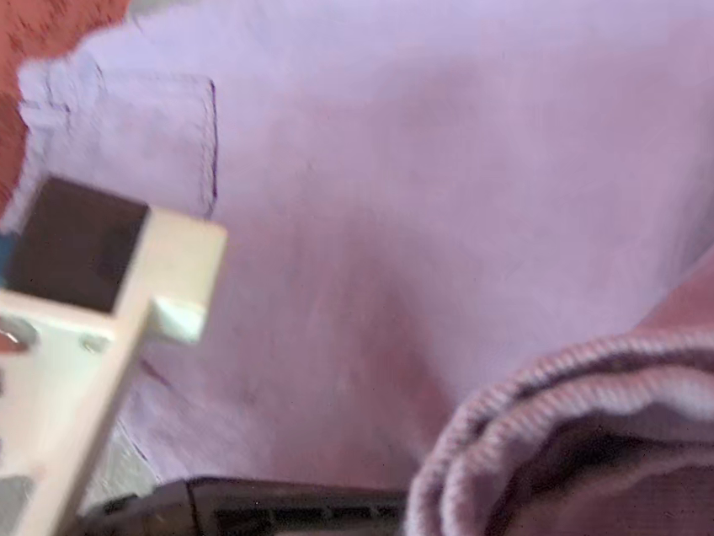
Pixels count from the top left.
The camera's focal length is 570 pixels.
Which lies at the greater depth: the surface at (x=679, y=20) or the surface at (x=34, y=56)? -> The surface at (x=34, y=56).
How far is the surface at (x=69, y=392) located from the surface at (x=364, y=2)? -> 17.2 cm.
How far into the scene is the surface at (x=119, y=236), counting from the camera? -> 17.0 cm.
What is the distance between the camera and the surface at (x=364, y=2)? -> 24.6 cm.
